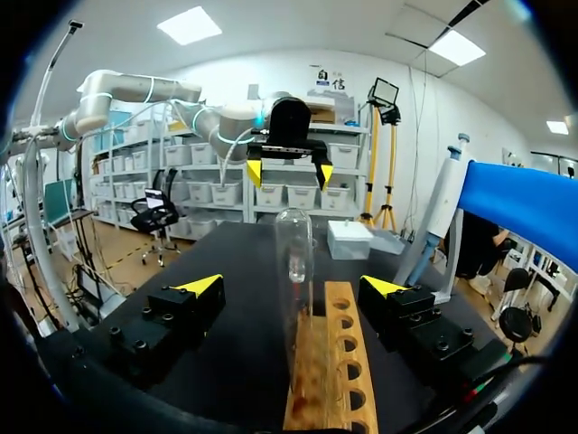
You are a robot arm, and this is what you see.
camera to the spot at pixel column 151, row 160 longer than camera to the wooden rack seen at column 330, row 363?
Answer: yes
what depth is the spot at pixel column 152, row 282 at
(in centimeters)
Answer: I'd estimate 30.4 cm.
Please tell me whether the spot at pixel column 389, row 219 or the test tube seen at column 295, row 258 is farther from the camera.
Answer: I'd go with the spot at pixel column 389, row 219.
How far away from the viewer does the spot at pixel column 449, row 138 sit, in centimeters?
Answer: Close to 194.0 cm.
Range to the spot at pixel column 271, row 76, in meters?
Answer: Approximately 2.007 m.
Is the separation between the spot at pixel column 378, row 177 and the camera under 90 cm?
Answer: no
